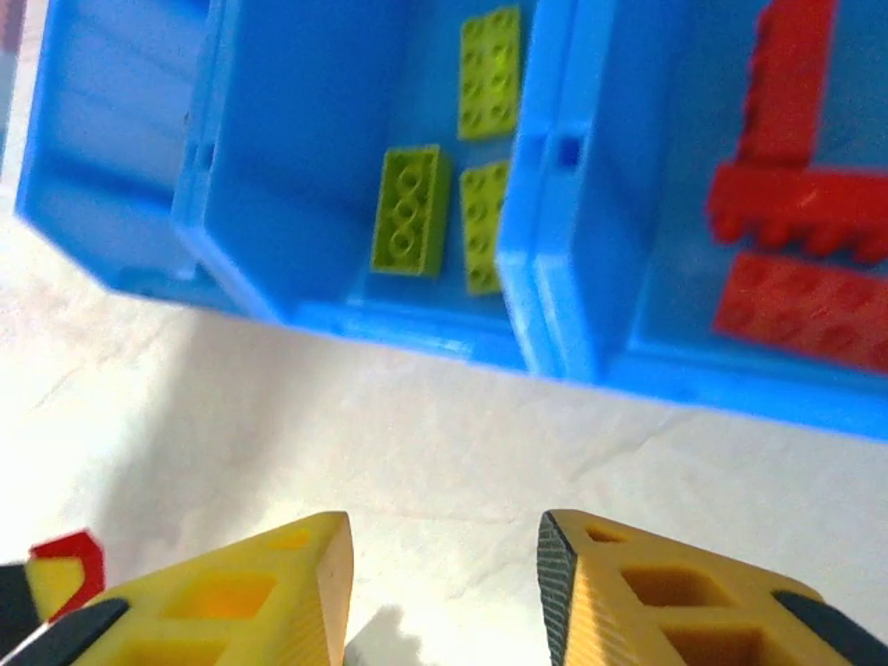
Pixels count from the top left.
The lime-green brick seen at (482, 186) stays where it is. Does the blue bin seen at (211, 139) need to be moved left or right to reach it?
Right.
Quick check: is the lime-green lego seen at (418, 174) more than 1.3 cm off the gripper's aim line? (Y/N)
Y.
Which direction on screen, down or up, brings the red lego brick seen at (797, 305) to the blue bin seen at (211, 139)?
Up.
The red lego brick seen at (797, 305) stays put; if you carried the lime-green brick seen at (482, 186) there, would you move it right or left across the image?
Right.
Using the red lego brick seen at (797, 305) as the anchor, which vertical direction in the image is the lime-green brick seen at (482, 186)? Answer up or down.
Up.
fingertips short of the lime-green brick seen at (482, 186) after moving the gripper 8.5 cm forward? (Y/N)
Y.
